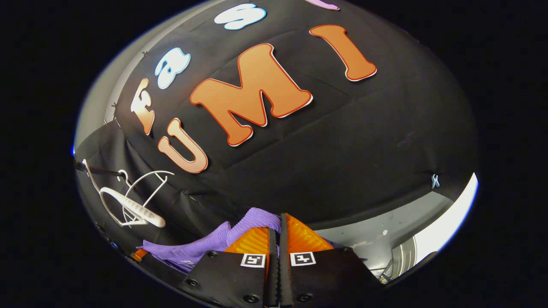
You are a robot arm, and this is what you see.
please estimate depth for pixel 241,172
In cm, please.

62.5

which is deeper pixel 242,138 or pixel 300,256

pixel 242,138

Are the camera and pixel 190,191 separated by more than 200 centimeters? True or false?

false

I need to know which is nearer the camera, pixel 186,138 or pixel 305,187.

pixel 186,138

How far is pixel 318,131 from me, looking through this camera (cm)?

49.4

